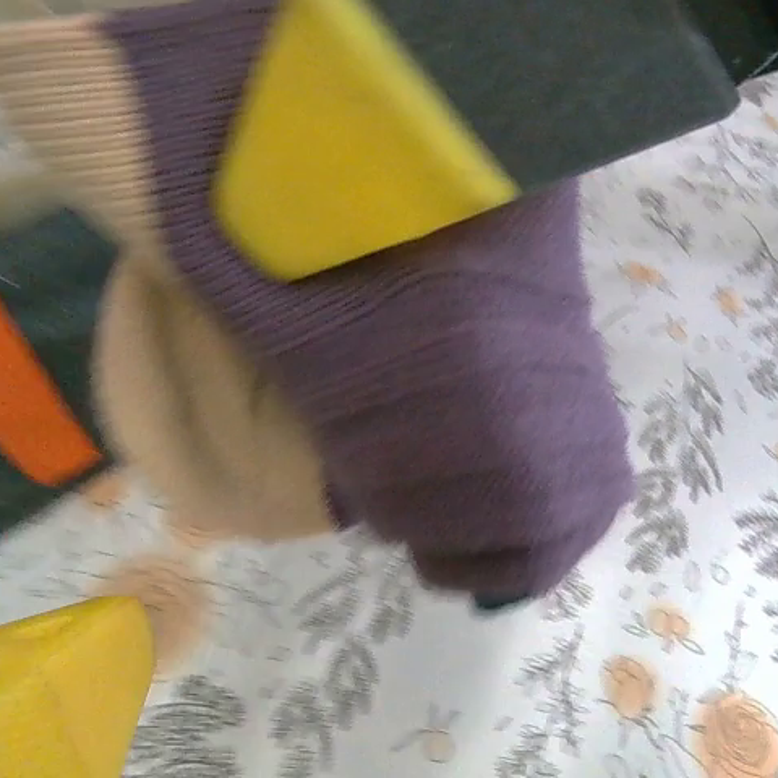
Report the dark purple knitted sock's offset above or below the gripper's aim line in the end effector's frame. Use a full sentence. Relative to where the jaws point in the wrist view, the dark purple knitted sock is 3.7 centimetres up.
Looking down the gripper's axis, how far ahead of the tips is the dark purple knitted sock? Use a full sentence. Only counting the approach direction, the dark purple knitted sock is forward of the fingertip plane by 1.1 centimetres.
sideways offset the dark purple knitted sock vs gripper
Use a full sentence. To be in line with the dark purple knitted sock, the fingertips should slide 0.4 centimetres left.
